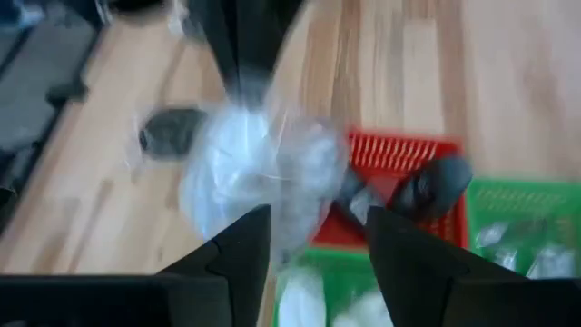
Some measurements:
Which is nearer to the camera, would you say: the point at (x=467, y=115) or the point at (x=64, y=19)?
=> the point at (x=467, y=115)
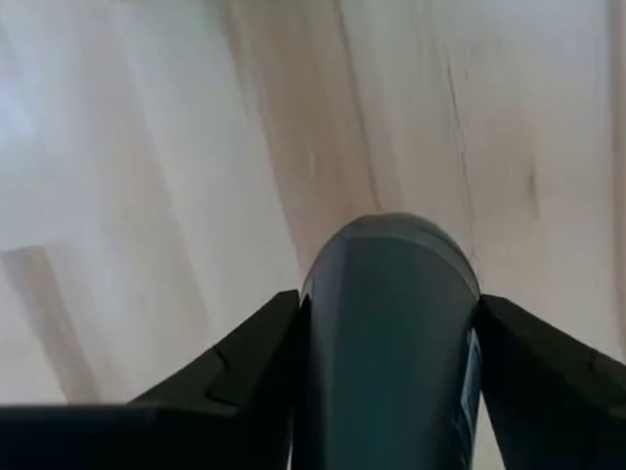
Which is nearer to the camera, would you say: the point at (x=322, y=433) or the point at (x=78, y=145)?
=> the point at (x=322, y=433)
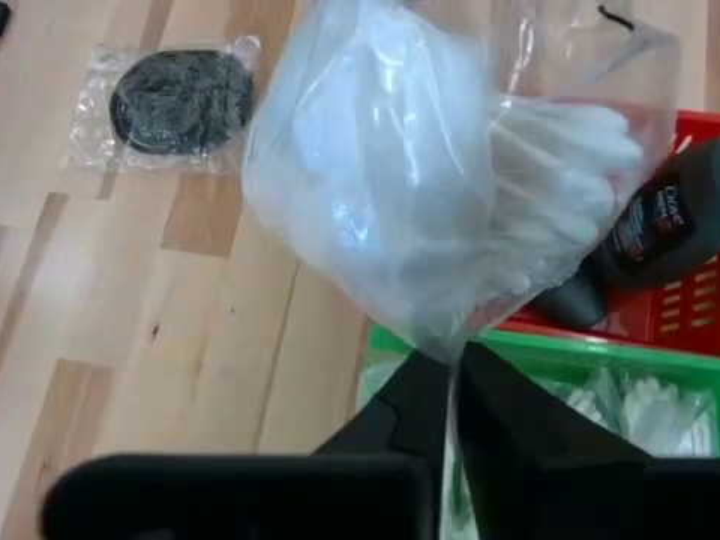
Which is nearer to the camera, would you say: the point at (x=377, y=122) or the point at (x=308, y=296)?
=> the point at (x=377, y=122)
